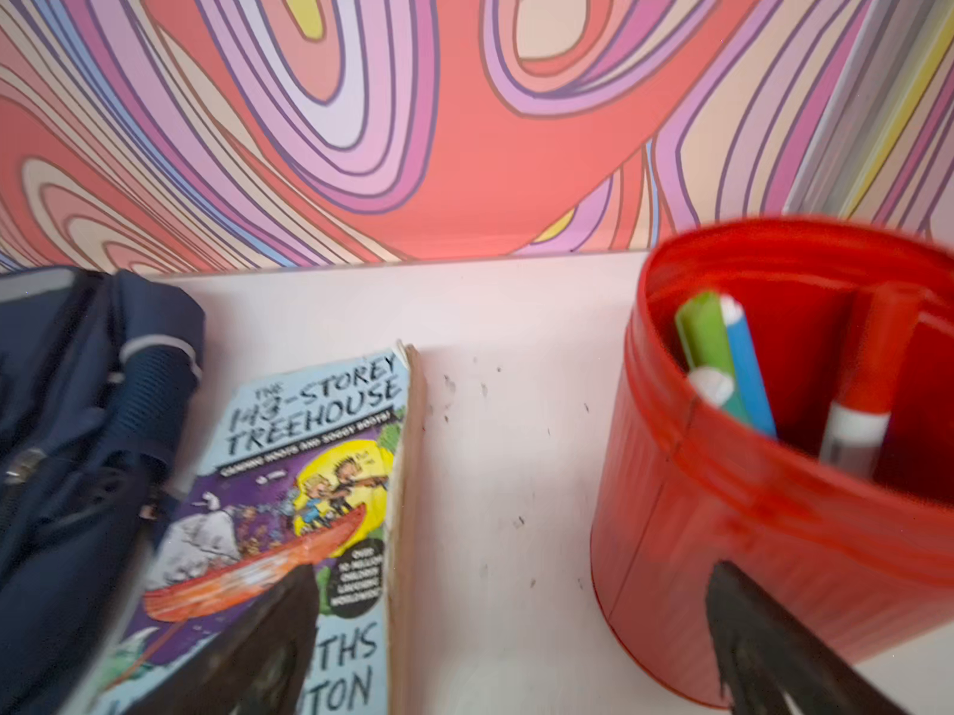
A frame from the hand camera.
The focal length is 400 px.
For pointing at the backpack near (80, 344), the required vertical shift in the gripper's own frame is down.
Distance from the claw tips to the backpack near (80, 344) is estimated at 34.8 cm.
